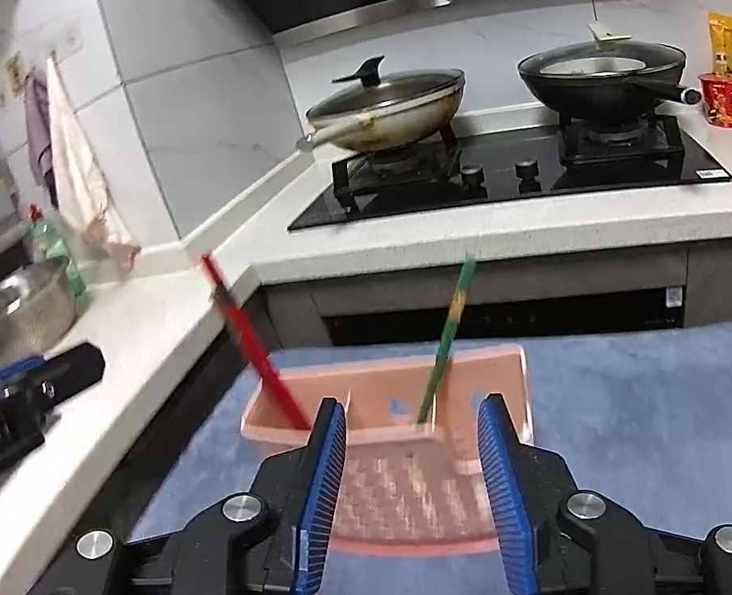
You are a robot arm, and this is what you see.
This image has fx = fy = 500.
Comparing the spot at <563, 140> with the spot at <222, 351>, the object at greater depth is the spot at <563, 140>.
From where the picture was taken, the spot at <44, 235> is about 904 mm away.
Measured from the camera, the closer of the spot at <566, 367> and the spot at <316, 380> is the spot at <316, 380>.
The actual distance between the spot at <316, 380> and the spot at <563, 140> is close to 749 mm.
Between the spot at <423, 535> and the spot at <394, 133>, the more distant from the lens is the spot at <394, 133>.
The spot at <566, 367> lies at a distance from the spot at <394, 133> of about 545 mm.
